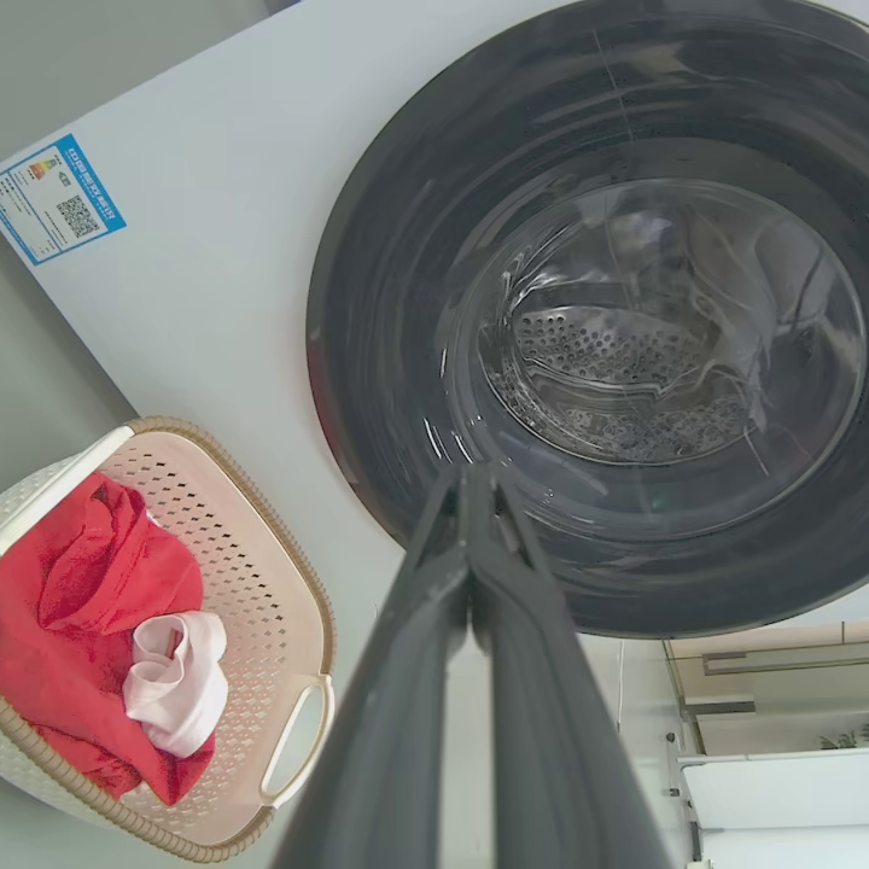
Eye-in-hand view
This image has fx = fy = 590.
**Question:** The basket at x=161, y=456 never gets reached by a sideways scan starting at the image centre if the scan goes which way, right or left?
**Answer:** right

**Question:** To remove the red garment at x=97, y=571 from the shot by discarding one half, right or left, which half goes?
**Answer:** left

